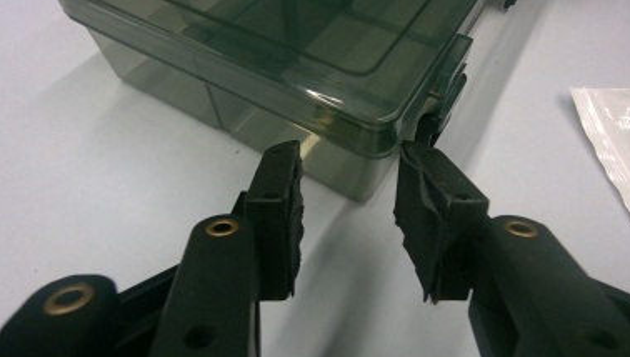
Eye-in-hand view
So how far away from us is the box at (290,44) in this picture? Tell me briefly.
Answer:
16.1 cm.
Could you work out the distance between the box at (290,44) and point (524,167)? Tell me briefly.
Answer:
roughly 10.9 cm
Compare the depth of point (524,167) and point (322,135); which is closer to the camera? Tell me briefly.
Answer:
Looks like point (322,135).
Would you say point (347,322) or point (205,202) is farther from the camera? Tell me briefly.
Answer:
Probably point (205,202).
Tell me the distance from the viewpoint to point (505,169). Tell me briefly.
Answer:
Close to 13.5 cm.
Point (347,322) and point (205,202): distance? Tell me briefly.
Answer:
It comes to 6.4 cm.
